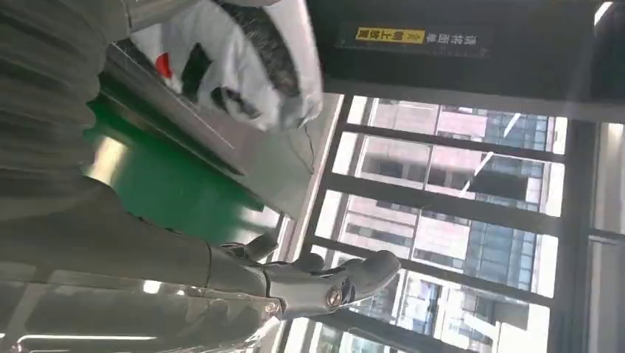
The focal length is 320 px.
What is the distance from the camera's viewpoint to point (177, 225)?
466 mm
